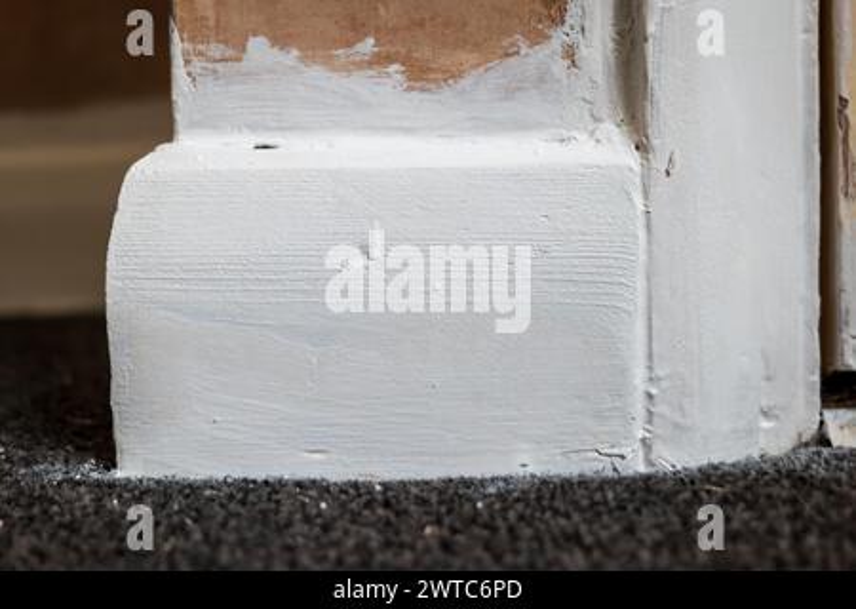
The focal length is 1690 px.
### Please estimate the real-world length of the white painted plinth block @ (375,372), taking its longest visible dimension. In centimeters, please. No need to be exact.
14

